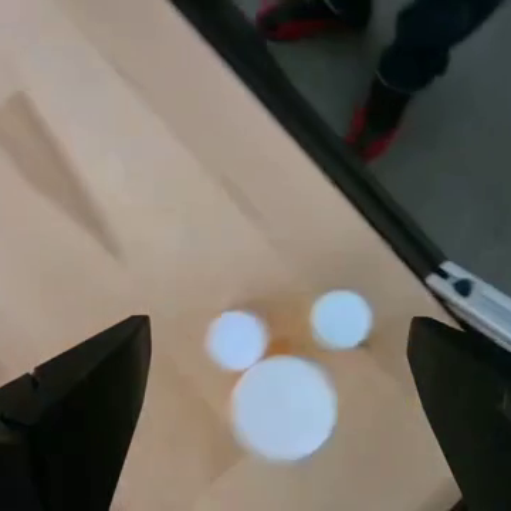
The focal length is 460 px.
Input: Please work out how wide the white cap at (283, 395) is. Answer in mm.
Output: 47 millimetres.
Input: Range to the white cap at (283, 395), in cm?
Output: 20.7 centimetres.
